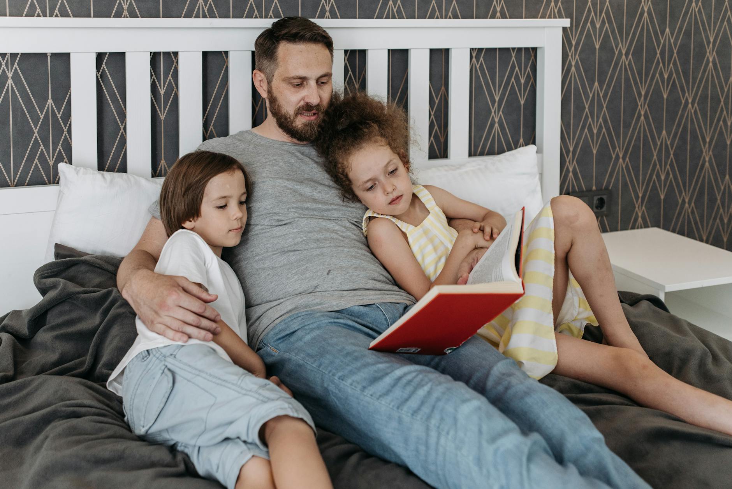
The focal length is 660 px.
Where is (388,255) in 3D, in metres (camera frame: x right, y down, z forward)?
(0.05, 0.02, 1.46)

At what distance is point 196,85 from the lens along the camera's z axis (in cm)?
175

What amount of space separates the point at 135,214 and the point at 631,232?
1.66 meters

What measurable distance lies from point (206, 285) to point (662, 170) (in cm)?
181

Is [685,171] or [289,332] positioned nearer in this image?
[289,332]

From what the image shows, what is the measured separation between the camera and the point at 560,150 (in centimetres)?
224

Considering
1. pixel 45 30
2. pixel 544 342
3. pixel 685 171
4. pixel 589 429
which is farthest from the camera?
pixel 685 171

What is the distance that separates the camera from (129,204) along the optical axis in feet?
5.30

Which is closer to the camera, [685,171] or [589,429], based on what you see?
[589,429]

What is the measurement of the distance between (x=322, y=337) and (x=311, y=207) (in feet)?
1.27

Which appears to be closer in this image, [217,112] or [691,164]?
[217,112]

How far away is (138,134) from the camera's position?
1732mm

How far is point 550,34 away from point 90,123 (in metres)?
1.39

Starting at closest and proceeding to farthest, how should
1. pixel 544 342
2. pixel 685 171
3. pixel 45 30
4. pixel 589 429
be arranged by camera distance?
pixel 589 429 → pixel 544 342 → pixel 45 30 → pixel 685 171

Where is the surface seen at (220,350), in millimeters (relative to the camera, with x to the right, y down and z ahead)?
(-250, 183, 1136)

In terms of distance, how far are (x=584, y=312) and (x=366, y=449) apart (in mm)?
645

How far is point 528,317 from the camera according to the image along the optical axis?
127 centimetres

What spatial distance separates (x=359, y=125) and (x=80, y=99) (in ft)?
2.39

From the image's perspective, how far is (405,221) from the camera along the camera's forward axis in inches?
60.0

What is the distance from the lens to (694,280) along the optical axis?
176cm

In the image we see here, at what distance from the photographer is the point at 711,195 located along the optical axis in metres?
2.45

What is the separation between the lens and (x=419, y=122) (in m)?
2.00

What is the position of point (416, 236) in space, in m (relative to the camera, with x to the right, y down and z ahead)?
(0.11, -0.02, 1.49)
